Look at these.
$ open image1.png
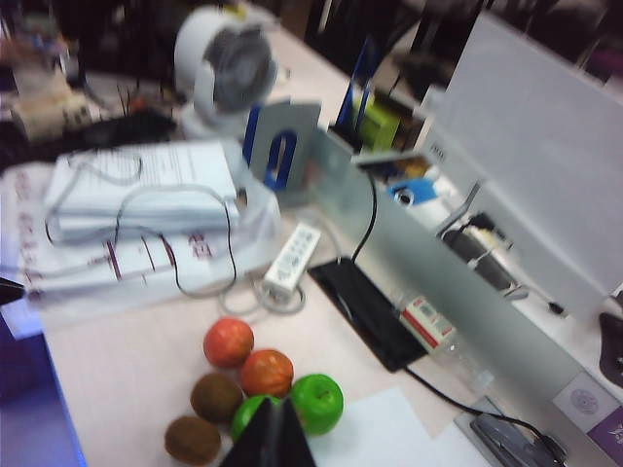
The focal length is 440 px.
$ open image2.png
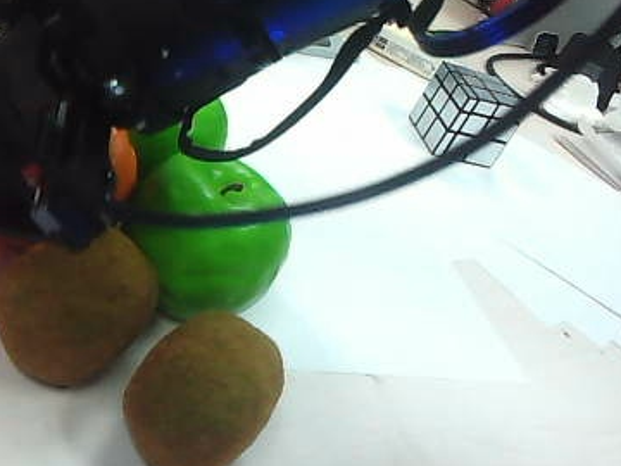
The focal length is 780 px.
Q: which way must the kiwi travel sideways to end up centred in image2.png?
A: right
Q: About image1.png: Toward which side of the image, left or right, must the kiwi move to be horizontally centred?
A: right
